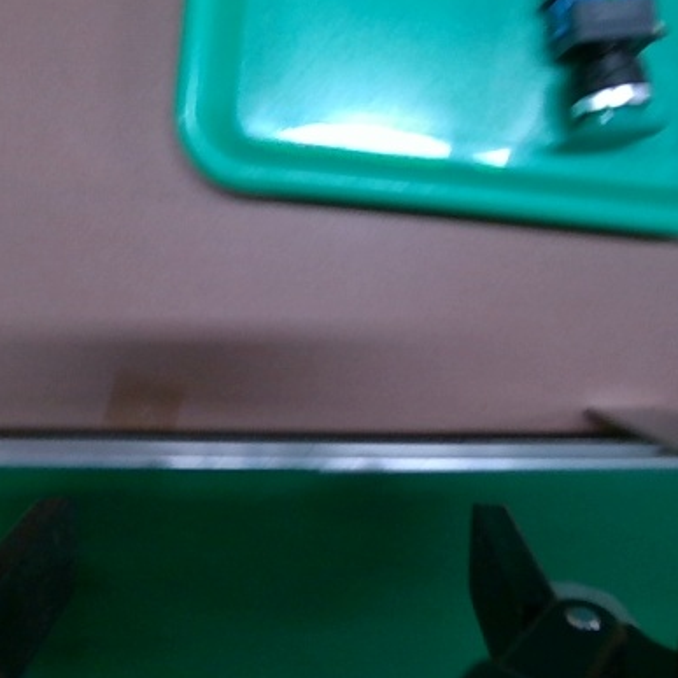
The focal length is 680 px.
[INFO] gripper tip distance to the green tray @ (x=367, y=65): 19.1 centimeters.
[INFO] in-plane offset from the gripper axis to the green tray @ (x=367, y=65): Right 3.0 centimeters, up 13.2 centimeters.
